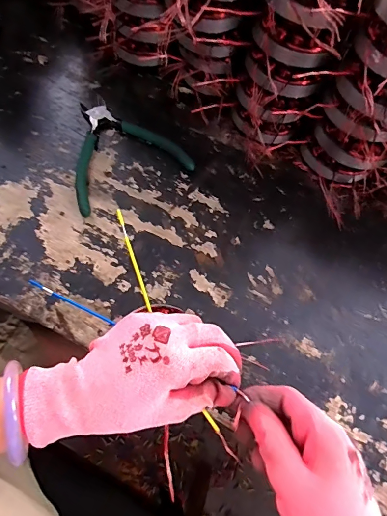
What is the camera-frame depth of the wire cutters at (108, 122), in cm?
41.7
